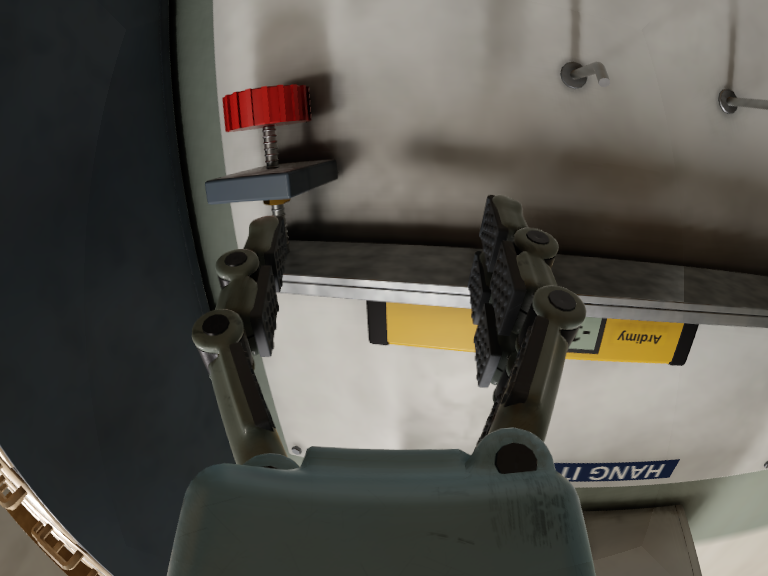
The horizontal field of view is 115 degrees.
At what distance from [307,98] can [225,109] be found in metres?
0.051

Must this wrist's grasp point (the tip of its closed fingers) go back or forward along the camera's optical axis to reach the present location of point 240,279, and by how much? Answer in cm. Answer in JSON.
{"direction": "back", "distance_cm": 3.2}

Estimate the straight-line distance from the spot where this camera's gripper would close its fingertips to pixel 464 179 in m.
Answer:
0.122

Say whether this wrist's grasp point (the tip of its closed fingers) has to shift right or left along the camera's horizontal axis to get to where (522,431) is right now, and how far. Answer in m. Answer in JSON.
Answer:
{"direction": "right", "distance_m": 0.026}

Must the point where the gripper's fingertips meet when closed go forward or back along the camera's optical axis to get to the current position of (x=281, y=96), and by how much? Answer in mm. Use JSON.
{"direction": "forward", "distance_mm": 46}

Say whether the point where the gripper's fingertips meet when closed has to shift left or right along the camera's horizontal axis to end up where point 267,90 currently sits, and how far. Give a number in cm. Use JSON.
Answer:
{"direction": "left", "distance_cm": 6.5}

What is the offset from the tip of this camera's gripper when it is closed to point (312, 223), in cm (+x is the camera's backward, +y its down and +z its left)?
(-13.5, -3.3, 5.3)

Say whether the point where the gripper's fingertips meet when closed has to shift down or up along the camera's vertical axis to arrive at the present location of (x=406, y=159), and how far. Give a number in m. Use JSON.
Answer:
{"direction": "up", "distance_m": 0.070}

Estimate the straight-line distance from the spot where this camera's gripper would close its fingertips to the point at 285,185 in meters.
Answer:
0.081

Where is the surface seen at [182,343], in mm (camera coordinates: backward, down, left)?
(-308, 50, 181)

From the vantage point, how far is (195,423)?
12.63 inches

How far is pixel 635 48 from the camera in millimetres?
173

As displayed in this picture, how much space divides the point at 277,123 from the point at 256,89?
0.026 meters

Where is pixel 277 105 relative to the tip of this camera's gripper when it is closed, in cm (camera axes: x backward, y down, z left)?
(-4.9, -8.8, 6.0)

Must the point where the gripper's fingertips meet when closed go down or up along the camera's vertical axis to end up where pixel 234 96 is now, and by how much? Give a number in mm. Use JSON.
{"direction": "up", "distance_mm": 94}

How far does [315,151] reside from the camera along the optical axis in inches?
10.11

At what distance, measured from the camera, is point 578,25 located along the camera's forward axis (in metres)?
0.178

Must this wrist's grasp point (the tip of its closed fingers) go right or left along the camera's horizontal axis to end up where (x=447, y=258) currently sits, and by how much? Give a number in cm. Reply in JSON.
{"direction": "right", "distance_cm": 4.0}

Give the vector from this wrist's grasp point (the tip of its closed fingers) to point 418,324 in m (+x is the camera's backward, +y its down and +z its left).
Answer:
(-0.090, 0.038, -0.022)

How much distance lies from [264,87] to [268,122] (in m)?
0.021
